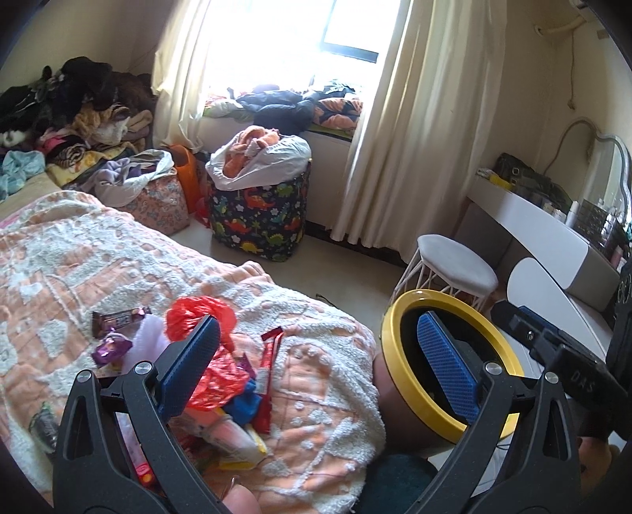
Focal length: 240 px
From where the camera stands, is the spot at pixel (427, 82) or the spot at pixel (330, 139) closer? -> The spot at pixel (427, 82).
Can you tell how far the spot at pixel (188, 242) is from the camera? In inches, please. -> 47.8 in.
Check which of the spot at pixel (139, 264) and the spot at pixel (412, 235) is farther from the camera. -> The spot at pixel (412, 235).
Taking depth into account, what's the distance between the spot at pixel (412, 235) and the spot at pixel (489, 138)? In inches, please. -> 29.5 in.
